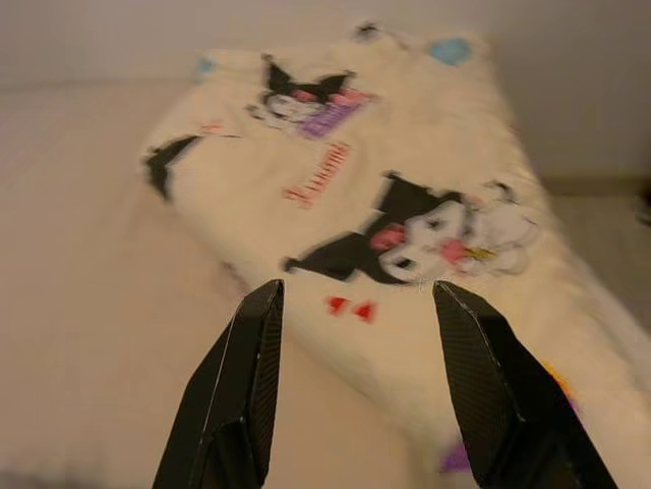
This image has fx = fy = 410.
| nearer to lens (the point at (584, 405) / the point at (173, 309)) | the point at (584, 405) |
| camera depth of the blanket located at (407, 234) | 0.474m |
| the point at (620, 45) range from camera | 0.898m |
| the point at (223, 456) depth value | 0.066m |
